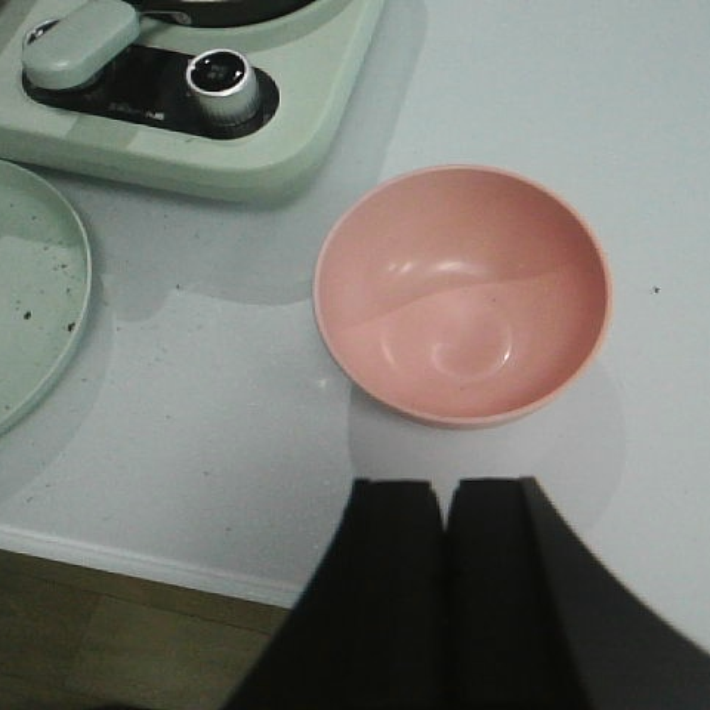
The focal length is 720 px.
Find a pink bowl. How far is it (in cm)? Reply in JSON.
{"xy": [463, 281], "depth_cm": 36.8}
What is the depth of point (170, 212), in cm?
40.1
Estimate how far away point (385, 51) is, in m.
0.459
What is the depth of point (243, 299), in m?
0.378
